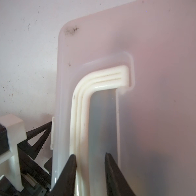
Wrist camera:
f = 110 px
To point right at the white handle located at 82,101, I need to shift 5 mm to the left and 38 mm up.
To be level with the white handle located at 82,101, the gripper must still advance 28 mm.
